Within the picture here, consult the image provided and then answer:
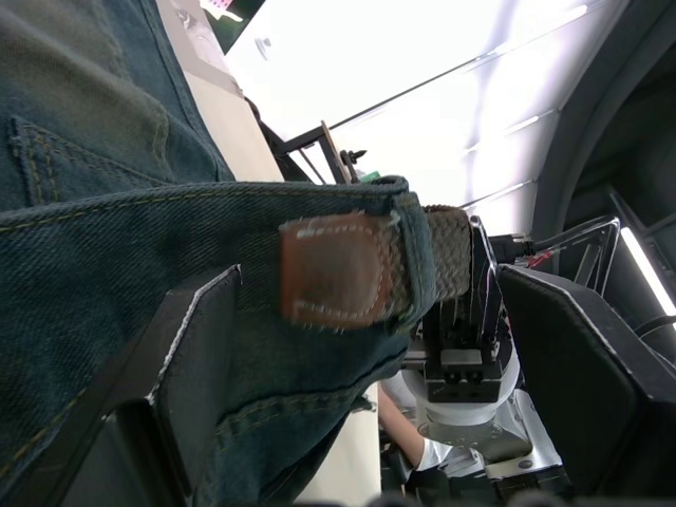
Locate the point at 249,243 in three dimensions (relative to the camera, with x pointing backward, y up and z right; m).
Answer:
(-0.116, 0.001, -0.024)

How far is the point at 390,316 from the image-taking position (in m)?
0.12

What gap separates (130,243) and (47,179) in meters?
0.06

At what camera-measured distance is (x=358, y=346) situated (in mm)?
136

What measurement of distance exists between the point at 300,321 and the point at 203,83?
344 millimetres

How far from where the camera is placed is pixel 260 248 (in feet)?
0.39

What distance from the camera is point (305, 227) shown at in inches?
4.44

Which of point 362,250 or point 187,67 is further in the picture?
point 187,67

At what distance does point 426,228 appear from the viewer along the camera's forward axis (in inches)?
4.67

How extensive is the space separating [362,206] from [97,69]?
6.43 inches

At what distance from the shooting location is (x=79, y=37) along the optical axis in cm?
19.8

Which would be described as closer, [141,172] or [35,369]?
[35,369]

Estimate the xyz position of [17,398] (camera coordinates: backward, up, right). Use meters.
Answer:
(-0.083, -0.031, -0.064)

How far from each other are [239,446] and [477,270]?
0.354 ft

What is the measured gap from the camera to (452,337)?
204 mm

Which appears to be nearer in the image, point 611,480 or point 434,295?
point 611,480

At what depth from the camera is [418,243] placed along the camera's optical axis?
0.383ft
